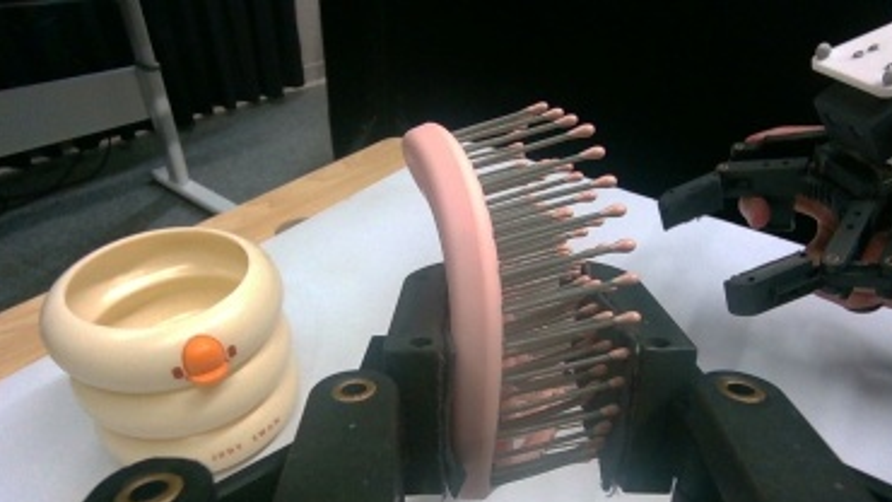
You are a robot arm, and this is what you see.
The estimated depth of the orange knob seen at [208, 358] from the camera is 9 inches.
